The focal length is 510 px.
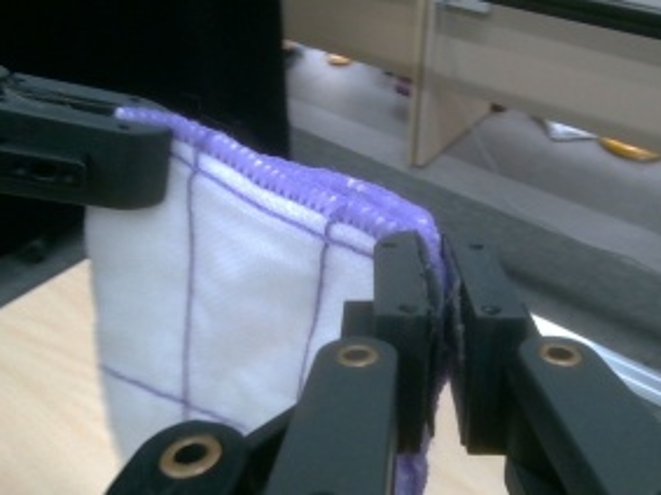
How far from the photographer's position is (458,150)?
1894 millimetres

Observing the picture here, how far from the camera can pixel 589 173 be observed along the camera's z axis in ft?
5.716

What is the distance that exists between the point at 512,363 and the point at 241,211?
0.081 m

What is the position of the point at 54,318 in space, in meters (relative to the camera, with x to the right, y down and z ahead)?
(-0.276, 0.072, 0.541)

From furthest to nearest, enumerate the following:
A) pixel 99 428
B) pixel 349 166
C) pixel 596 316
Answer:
pixel 349 166, pixel 596 316, pixel 99 428

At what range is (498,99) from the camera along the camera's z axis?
1503 millimetres

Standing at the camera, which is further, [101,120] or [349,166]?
[349,166]

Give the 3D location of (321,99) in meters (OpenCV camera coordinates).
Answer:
(-0.036, -0.661, 2.265)

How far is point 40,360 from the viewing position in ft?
1.649

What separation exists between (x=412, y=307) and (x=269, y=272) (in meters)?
0.064

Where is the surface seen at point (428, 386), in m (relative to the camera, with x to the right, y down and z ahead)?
(0.016, 0.022, 0.080)

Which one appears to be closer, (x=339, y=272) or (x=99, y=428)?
(x=339, y=272)

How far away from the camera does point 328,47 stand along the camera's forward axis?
1.854 metres

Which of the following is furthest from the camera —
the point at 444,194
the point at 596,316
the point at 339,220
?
the point at 444,194

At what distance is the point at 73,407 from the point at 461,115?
1696 mm

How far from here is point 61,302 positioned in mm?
557

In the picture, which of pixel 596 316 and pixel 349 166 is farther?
pixel 349 166

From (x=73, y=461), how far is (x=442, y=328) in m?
0.434

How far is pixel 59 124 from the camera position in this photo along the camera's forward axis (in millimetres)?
125

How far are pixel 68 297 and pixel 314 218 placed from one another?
522mm

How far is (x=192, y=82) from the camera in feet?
4.280

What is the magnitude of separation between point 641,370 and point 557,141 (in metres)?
1.059

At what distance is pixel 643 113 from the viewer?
4.059 feet
